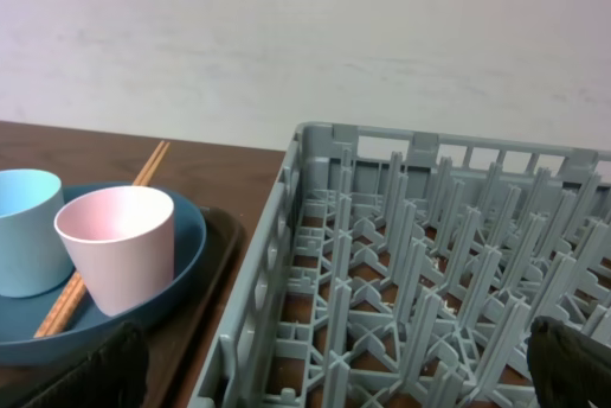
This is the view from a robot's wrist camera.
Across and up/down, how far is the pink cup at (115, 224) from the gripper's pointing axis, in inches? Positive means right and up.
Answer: (-6.8, -2.6)
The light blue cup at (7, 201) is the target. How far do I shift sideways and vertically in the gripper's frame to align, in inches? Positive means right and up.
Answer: (-10.4, -2.0)
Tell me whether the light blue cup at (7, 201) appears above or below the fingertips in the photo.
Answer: above
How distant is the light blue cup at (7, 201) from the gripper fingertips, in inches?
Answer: 13.5
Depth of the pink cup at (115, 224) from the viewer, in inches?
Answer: 12.0
